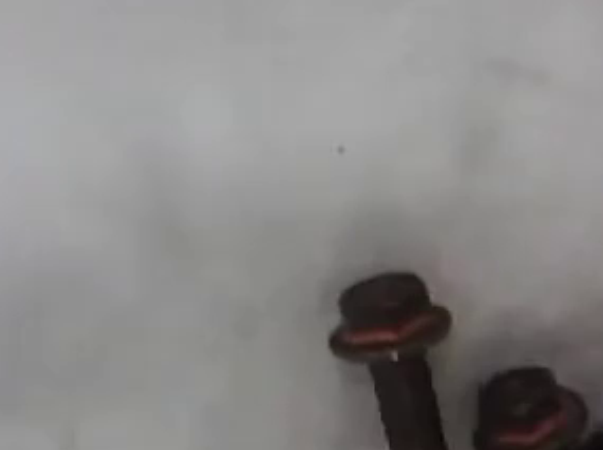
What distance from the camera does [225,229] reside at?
17.5 centimetres

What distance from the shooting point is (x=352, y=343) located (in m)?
0.169

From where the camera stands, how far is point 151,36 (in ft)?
0.559

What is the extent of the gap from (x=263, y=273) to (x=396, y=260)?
0.023 m

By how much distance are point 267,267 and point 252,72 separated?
0.105ft

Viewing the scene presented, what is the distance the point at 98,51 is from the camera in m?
0.169

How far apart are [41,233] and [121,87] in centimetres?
2.6

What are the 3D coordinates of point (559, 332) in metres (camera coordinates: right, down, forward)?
(0.047, 0.020, 0.188)

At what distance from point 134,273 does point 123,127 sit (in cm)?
2.3

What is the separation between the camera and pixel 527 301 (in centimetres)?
18.6

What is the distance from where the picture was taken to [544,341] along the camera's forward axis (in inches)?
7.39

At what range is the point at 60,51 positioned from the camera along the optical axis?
168 millimetres

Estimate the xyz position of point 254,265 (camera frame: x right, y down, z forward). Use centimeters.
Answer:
(-0.8, 0.7, 17.6)

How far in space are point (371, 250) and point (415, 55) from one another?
34 mm

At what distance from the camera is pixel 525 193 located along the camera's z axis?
0.605 feet

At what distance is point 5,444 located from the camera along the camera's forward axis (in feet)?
0.561

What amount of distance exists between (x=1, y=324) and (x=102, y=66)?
4.4 cm

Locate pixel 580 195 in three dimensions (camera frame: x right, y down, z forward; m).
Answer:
(0.051, -0.005, 0.187)
